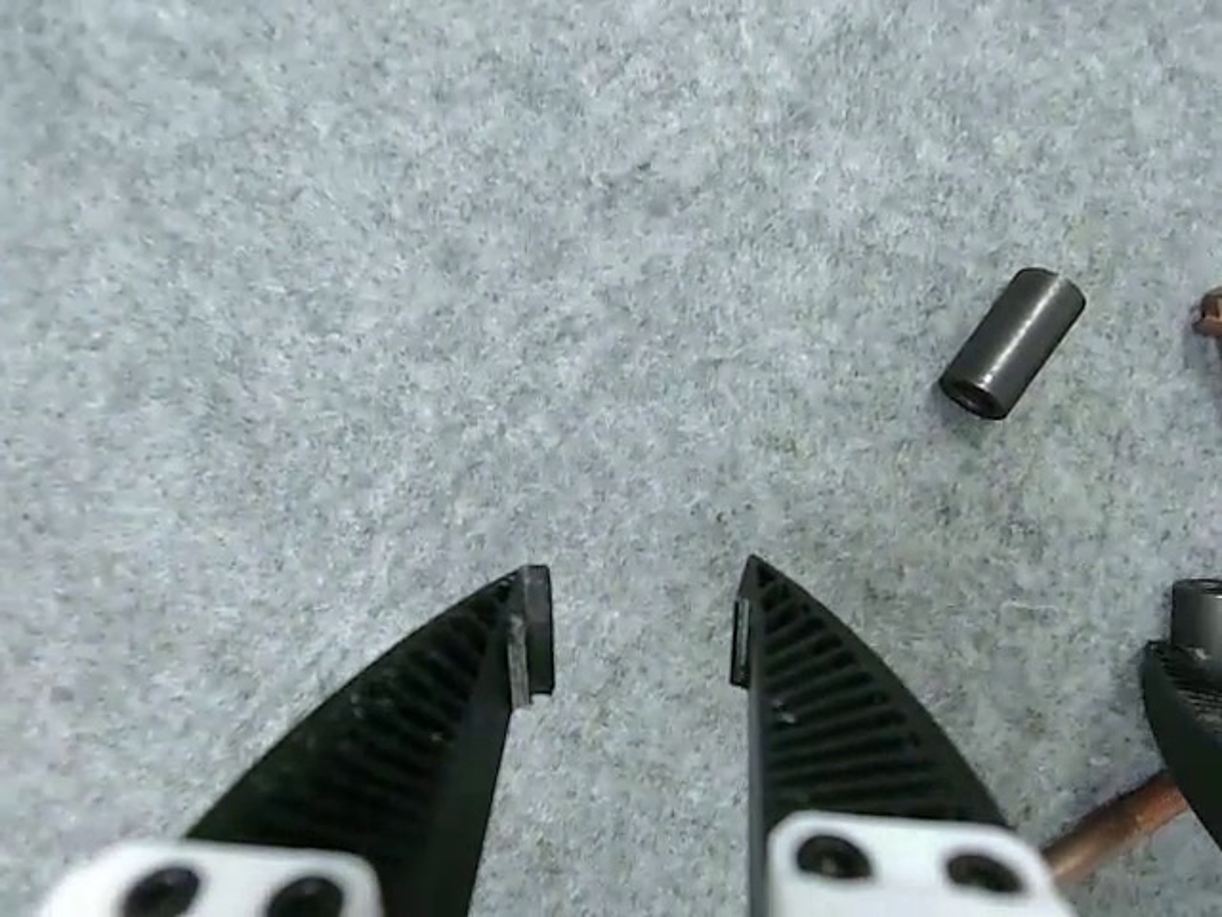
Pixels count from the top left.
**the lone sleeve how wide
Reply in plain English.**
roughly 1.5 centimeters

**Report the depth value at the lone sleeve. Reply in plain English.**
18.6 centimeters from the camera.

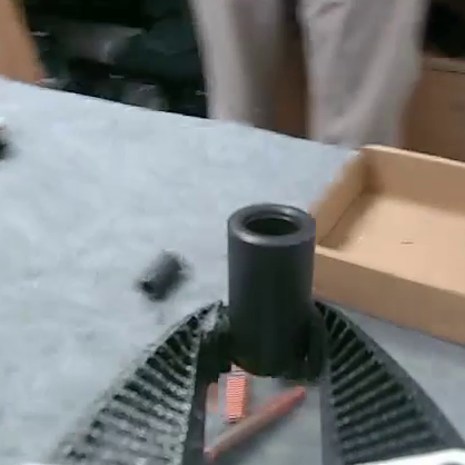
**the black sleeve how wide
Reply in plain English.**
roughly 1.9 centimeters

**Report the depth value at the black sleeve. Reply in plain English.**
11.0 centimeters from the camera.

